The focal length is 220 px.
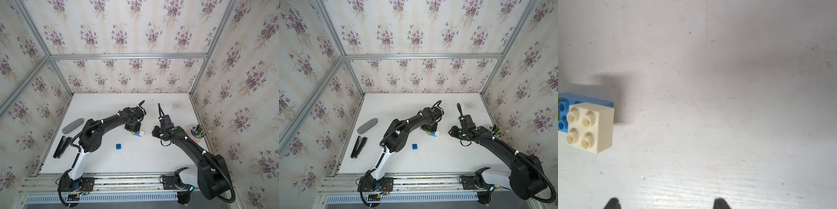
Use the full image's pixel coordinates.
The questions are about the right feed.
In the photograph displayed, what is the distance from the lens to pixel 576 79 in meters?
0.199

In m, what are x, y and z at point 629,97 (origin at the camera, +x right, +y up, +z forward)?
(-0.062, 0.006, 0.187)

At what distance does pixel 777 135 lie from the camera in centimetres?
16.4

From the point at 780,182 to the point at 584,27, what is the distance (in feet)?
0.672

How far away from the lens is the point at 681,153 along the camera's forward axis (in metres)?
0.183

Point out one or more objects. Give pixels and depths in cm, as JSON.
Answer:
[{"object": "white table", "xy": [787, 62], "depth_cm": 15.7}]

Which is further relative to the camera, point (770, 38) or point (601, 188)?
point (601, 188)

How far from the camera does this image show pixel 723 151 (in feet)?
0.574

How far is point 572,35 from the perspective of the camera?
19.4 centimetres

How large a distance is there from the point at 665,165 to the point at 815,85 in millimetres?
124

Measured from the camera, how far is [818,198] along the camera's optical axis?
164mm

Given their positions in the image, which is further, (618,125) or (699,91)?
(618,125)

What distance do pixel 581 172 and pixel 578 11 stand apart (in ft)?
0.497

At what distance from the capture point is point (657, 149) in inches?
7.39

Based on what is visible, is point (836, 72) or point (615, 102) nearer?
point (836, 72)

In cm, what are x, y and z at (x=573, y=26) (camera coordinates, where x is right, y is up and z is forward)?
(-12.3, 7.2, 19.2)

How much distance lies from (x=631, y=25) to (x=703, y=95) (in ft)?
0.275

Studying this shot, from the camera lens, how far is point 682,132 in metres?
0.180
